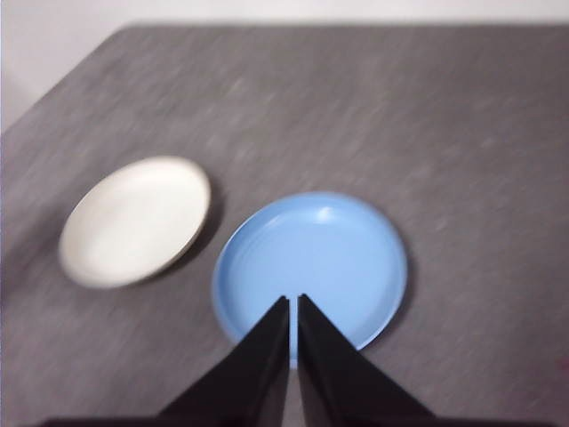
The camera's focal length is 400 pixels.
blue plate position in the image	<311, 262>
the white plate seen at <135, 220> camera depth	542 mm
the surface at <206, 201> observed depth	510 mm
